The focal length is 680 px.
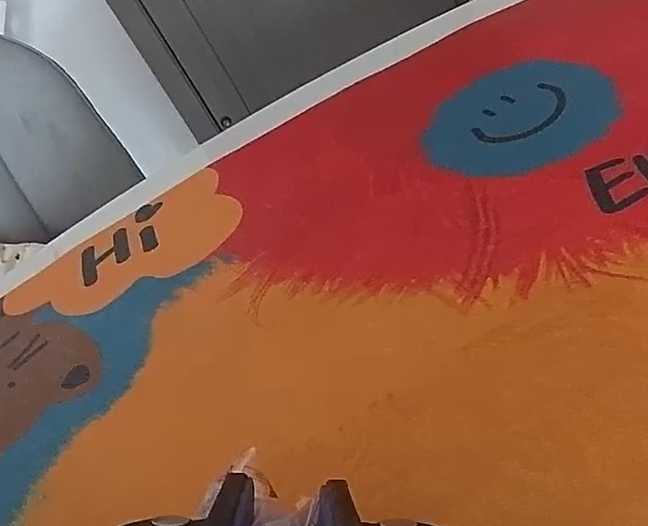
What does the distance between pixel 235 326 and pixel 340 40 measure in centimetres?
168.6

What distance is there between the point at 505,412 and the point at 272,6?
170.5 cm

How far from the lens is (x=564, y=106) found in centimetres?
29.2

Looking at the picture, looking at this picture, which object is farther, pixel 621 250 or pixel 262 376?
pixel 262 376

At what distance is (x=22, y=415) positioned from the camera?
0.295 m

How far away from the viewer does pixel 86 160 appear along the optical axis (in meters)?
0.787

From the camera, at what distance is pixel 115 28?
1632 mm

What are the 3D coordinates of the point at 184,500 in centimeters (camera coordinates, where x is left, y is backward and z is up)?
(4.7, -22.0, -8.1)

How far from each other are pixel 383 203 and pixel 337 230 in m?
0.023

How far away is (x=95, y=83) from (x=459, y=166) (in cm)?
161.1

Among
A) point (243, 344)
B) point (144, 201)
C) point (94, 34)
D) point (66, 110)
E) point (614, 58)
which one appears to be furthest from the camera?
point (94, 34)

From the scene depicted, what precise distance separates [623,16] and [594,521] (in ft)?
0.910

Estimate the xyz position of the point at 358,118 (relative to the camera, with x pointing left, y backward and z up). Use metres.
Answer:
(-0.018, -0.355, 0.076)

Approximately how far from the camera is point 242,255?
1.012ft

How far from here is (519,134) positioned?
0.950 ft

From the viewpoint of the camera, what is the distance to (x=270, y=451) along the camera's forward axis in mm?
222

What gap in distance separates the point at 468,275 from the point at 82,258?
0.232m

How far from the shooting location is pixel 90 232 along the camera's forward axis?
0.397 metres

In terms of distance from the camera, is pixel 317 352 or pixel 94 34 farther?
pixel 94 34

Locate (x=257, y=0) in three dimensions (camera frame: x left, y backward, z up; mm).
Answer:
(166, -1705, 692)

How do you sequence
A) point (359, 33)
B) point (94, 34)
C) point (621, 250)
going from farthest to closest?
point (359, 33)
point (94, 34)
point (621, 250)

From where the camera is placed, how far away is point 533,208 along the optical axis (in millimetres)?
252

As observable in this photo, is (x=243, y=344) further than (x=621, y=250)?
Yes
